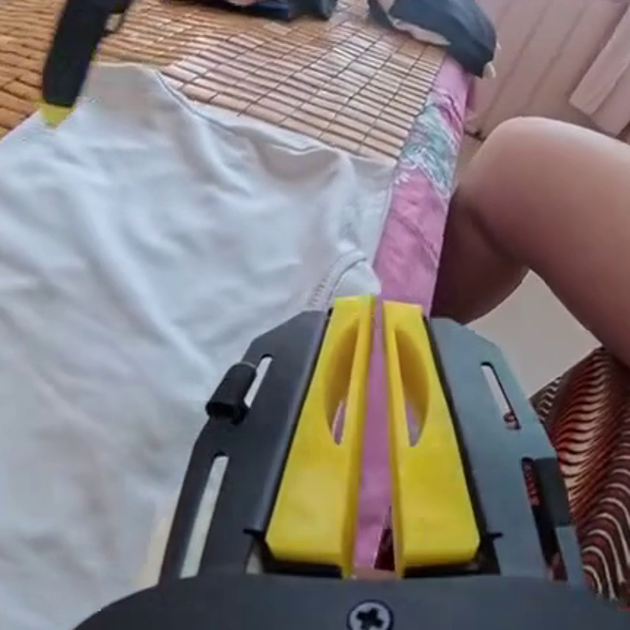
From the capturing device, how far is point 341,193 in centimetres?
28.9

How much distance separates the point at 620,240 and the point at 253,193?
289 millimetres

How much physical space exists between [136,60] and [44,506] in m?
0.425

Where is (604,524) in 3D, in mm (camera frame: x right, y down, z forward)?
(181, 141, 203)

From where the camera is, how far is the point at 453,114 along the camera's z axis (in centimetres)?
48.9

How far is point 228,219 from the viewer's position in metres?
0.256

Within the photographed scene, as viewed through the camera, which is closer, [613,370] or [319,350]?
[319,350]

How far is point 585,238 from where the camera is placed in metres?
0.293

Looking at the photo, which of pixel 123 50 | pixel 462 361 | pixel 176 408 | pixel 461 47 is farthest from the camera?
pixel 461 47

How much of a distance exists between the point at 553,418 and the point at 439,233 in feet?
0.724

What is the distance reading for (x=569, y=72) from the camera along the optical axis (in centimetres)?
114.6

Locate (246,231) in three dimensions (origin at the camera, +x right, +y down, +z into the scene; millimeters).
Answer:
(-44, -51, 253)

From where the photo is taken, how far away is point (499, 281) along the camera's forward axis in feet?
1.456

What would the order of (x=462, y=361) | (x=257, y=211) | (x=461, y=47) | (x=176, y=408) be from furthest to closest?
1. (x=461, y=47)
2. (x=257, y=211)
3. (x=176, y=408)
4. (x=462, y=361)

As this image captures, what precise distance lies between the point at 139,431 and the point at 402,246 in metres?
0.216

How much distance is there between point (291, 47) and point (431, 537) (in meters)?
0.564

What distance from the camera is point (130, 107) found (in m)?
0.299

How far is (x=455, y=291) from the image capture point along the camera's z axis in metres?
0.472

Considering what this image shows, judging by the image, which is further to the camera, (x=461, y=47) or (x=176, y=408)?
(x=461, y=47)

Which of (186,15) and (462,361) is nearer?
(462,361)

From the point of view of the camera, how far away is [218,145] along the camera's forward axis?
292mm

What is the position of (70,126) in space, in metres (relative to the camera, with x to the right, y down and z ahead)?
(-0.204, -0.147, 0.286)

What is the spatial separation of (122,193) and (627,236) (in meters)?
0.379
